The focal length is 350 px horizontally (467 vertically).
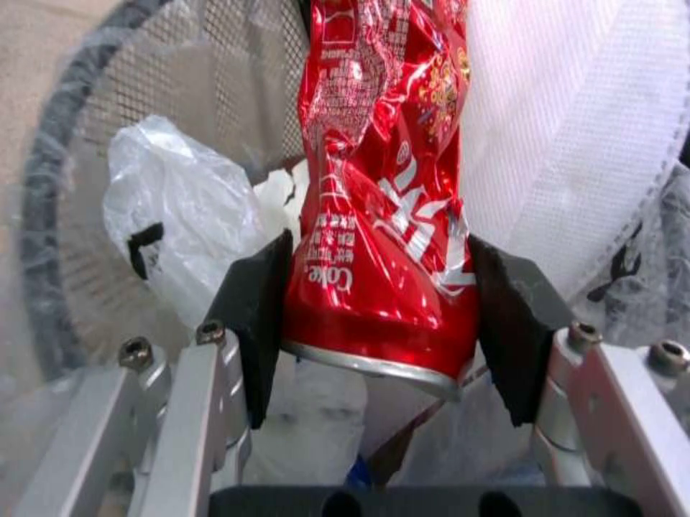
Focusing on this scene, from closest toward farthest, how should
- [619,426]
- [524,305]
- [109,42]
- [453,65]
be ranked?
[619,426], [524,305], [453,65], [109,42]

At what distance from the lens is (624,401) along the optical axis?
0.060m

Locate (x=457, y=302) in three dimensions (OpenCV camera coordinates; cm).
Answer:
(3.2, 0.9, 10.0)

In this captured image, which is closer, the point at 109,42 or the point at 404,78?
the point at 404,78

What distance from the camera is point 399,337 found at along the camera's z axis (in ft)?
0.291

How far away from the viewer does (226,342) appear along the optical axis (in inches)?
2.99

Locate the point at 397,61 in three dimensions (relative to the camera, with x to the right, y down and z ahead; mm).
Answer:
(15, -42, 99)

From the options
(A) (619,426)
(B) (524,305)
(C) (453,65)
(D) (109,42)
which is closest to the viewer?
(A) (619,426)

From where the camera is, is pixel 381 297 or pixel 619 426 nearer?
pixel 619 426

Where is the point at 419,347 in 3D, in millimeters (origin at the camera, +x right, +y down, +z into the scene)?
(19, 17, 90)

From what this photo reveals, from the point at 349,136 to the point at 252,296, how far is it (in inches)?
1.61

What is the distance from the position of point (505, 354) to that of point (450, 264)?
23 millimetres

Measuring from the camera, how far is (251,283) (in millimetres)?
91

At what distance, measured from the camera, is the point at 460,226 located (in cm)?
10.7

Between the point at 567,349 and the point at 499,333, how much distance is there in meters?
0.023

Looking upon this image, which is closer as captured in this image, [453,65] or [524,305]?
[524,305]

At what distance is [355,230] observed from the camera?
0.089m

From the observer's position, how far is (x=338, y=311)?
8.9 centimetres

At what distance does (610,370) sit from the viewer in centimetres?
6.3

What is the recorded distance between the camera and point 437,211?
102 mm

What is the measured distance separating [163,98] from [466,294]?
16.0cm
